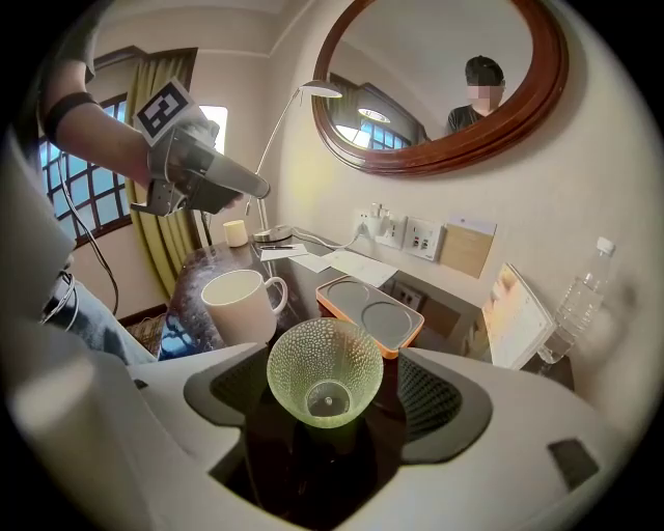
1. I need to know which of the point at (257, 338) and the point at (259, 131) is farther from the camera.
(a) the point at (259, 131) (b) the point at (257, 338)
a
2. depth of the point at (359, 223)
(a) 226 mm (b) 491 mm (c) 333 mm
b
3. Which has the lower depth value, the point at (231, 313) or the point at (449, 309)?
(a) the point at (449, 309) (b) the point at (231, 313)
b
4. What is the depth value of the point at (239, 243)?
(a) 2353 mm (b) 278 mm (c) 567 mm (d) 1155 mm
c
5. Looking at this photo, what's the depth of the point at (317, 188)?
(a) 1351 mm (b) 624 mm (c) 919 mm
b
